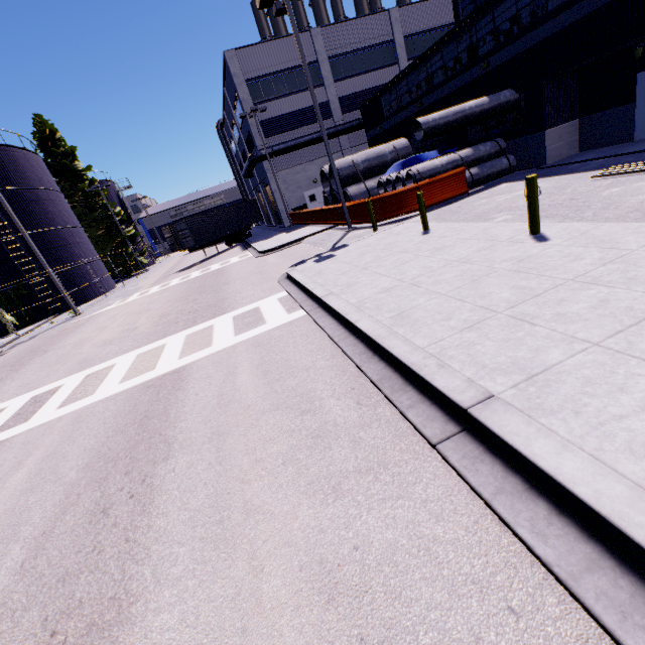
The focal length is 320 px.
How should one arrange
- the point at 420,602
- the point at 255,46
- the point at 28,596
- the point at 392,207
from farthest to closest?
the point at 255,46
the point at 392,207
the point at 28,596
the point at 420,602

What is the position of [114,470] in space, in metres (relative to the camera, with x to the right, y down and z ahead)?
(-2.86, 2.03, 4.44)

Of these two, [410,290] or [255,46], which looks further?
[255,46]

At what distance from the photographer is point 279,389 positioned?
499 centimetres

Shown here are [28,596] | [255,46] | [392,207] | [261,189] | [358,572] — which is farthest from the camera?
[261,189]

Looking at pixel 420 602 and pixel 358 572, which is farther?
pixel 358 572

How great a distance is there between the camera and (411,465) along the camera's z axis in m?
3.02

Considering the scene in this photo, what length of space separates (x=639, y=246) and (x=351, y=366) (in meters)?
4.78

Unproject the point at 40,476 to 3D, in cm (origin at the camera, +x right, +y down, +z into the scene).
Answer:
(-428, 233, 489)

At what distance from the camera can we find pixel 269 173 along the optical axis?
31.0 meters

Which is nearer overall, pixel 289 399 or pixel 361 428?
pixel 361 428

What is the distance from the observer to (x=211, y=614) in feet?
7.89

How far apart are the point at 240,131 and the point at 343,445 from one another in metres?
41.0

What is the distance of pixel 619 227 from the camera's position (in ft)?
19.2

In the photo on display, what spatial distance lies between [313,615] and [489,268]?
19.0 feet

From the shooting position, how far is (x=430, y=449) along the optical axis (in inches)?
122

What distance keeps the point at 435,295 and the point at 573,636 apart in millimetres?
4518

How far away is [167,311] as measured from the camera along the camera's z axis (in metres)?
13.2

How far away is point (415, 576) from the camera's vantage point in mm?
2211

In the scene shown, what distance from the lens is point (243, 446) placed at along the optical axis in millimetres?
4023

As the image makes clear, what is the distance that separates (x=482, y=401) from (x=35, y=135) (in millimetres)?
48543

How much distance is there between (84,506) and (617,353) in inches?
242

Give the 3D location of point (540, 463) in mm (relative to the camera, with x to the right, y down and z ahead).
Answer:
(1590, 1024, 2350)
